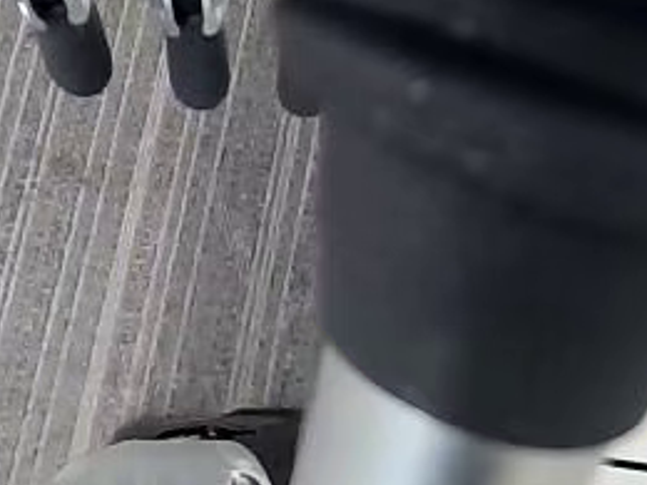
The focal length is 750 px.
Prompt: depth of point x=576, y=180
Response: 5.6 centimeters

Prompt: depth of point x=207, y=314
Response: 62.4 centimeters

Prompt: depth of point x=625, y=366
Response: 6.7 centimeters

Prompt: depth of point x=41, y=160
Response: 61.6 centimeters

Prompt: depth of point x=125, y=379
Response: 60.8 centimeters

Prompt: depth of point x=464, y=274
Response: 6.2 centimeters

